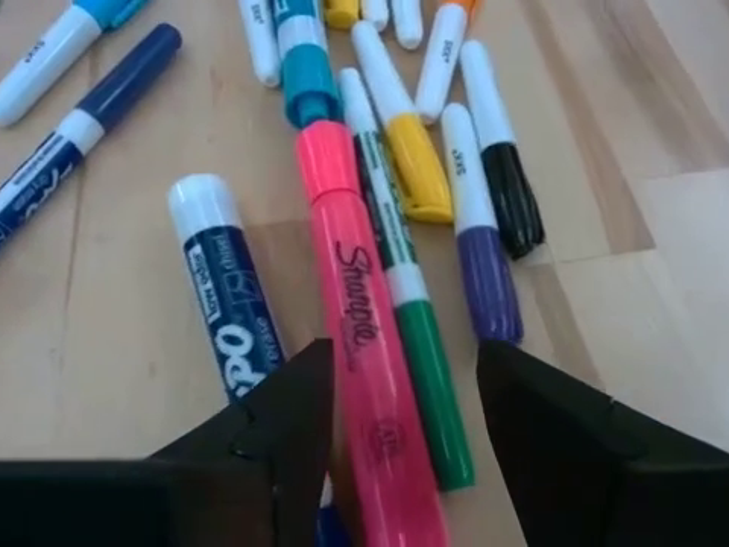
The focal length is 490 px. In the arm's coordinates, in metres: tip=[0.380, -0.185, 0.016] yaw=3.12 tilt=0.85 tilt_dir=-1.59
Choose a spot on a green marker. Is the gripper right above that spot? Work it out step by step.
Green marker: at (445, 435)
Where the gripper would land: (408, 377)
Gap right in the picture ≈ 0.008 m
Gap up in the picture ≈ -0.013 m
Picture right, in the arm's axes = (cos(yaw), sin(yaw)) = (cos(3.12), sin(3.12)) = (-1.000, 0.022)
Picture up, in the arm's axes = (-sin(yaw), cos(yaw)) = (-0.022, -1.000)
Move = gap right × picture right + gap up × picture up = 0.008 × (-1.000, 0.022) + (-0.013) × (-0.022, -1.000) = (-0.008, 0.013) m
Goal = tip + move = (0.380, -0.185) + (-0.008, 0.013) = (0.372, -0.172) m
Distance to move = √((-0.008)² + 0.013²) = 0.015 m
Lined up (within 0.02 m)? 0.015 < 0.02, so yes
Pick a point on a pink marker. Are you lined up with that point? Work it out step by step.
Pink marker: at (381, 418)
Where the gripper would land: (408, 377)
Gap right in the picture ≈ -0.007 m
Gap up in the picture ≈ -0.010 m
Picture right, in the arm's axes = (cos(yaw), sin(yaw)) = (cos(3.12), sin(3.12)) = (-1.000, 0.022)
Picture up, in the arm's axes = (-sin(yaw), cos(yaw)) = (-0.022, -1.000)
Move = gap right × picture right + gap up × picture up = -0.007 × (-1.000, 0.022) + (-0.010) × (-0.022, -1.000) = (0.007, 0.010) m
Goal = tip + move = (0.380, -0.185) + (0.007, 0.010) = (0.387, -0.175) m
Distance to move = √(0.007² + 0.010²) = 0.012 m
Lined up (within 0.02 m)? 0.012 < 0.02, so yes
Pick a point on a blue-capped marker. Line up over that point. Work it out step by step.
Blue-capped marker: at (9, 107)
Where the gripper would land: (408, 377)
Gap right in the picture ≈ -0.128 m
Gap up in the picture ≈ 0.090 m
Picture right, in the arm's axes = (cos(yaw), sin(yaw)) = (cos(3.12), sin(3.12)) = (-1.000, 0.022)
Picture up, in the arm's axes = (-sin(yaw), cos(yaw)) = (-0.022, -1.000)
Move = gap right × picture right + gap up × picture up = -0.128 × (-1.000, 0.022) + 0.090 × (-0.022, -1.000) = (0.126, -0.093) m
Goal = tip + move = (0.380, -0.185) + (0.126, -0.093) = (0.506, -0.278) m
Distance to move = √(0.126² + (-0.093)²) = 0.157 m
Already lined up (within 0.02 m)? 0.157 ≥ 0.02, so no
